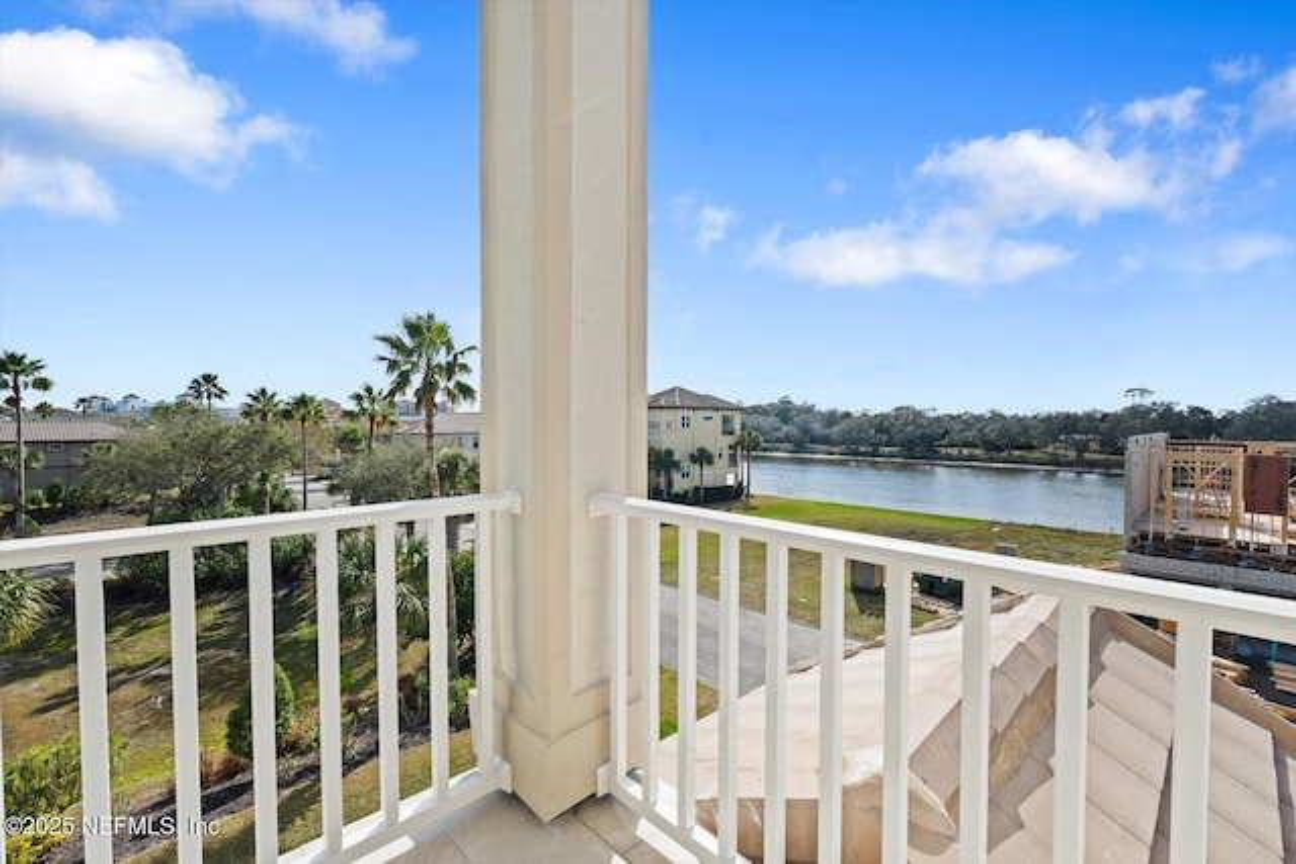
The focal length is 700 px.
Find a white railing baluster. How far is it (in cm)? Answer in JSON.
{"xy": [329, 688], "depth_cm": 192.1}
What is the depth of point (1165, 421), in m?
1.498
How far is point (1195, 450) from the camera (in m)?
1.434
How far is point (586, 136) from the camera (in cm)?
230.3
